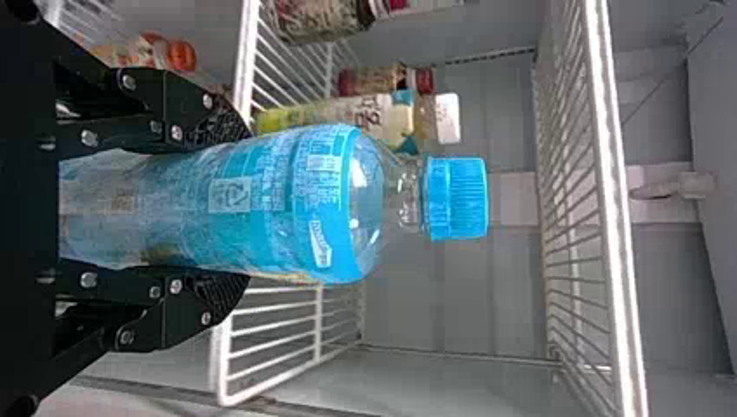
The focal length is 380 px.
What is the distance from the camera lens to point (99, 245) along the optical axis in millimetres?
155

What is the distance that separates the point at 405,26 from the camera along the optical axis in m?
0.54

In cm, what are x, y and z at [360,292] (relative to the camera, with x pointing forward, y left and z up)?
(60.8, 2.2, -13.8)

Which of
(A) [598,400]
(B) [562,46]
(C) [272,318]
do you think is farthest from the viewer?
(C) [272,318]

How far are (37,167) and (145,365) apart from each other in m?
0.45

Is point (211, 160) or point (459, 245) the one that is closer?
point (211, 160)

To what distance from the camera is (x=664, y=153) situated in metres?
0.52

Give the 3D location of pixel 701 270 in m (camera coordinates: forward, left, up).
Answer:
(0.488, -0.427, -0.083)

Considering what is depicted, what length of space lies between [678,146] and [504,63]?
0.27 metres

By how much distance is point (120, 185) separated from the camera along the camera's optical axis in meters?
0.15

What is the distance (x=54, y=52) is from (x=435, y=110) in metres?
0.24

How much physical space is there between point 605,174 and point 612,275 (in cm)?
6.4

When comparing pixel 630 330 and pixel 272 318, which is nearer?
pixel 630 330

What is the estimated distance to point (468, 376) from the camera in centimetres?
44.2

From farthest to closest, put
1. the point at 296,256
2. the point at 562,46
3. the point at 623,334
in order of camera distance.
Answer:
the point at 562,46 > the point at 623,334 > the point at 296,256

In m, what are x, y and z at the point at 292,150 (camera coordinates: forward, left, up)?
(0.132, 0.029, 0.020)

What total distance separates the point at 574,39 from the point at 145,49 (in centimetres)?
46.4

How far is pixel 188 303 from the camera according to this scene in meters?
0.14

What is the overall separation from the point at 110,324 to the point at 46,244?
0.04 meters

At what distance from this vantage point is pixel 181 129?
0.14 meters

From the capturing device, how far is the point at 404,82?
0.50 m

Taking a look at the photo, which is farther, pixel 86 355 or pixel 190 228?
pixel 190 228

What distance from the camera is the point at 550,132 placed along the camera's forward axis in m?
0.48
